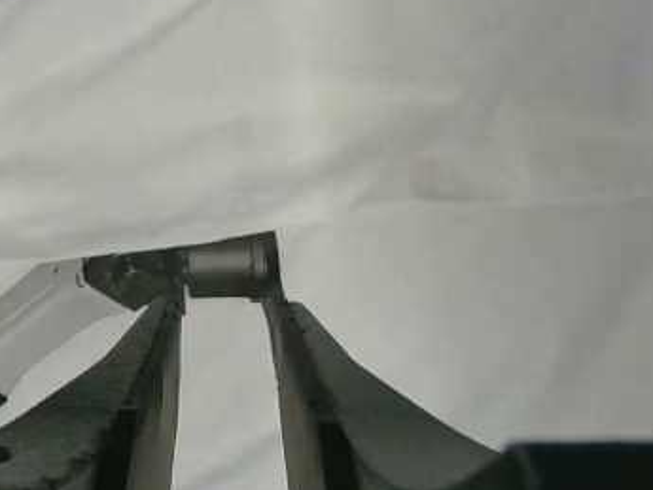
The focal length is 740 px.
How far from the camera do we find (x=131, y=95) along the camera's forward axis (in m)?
0.307

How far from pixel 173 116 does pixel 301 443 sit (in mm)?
227

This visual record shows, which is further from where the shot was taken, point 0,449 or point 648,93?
point 648,93

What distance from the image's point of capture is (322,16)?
276 mm

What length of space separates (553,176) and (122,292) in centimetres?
18.9

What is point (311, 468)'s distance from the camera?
0.090 metres

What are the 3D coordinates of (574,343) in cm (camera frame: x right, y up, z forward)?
(8.8, -3.5, 27.9)

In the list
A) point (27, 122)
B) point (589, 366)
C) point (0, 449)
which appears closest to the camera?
point (0, 449)

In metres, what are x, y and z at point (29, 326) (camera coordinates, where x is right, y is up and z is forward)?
(-0.146, -0.040, 0.351)

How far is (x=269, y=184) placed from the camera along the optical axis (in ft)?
0.982

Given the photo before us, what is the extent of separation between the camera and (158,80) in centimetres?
30.2

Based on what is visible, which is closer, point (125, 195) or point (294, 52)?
point (294, 52)

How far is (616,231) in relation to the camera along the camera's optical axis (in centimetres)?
26.8

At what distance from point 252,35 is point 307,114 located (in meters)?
0.038

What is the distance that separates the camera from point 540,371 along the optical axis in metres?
0.284

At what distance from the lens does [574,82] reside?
0.862 feet

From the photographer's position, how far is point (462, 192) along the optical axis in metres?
0.278

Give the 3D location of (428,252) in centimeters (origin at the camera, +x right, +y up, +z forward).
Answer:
(3.8, -0.3, 28.8)

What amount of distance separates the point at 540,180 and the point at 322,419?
20.2cm

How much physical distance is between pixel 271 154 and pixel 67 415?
0.715 ft

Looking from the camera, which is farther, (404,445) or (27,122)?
(27,122)

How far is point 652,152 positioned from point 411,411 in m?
0.201

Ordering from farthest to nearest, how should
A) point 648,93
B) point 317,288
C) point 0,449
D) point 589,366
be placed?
1. point 317,288
2. point 589,366
3. point 648,93
4. point 0,449
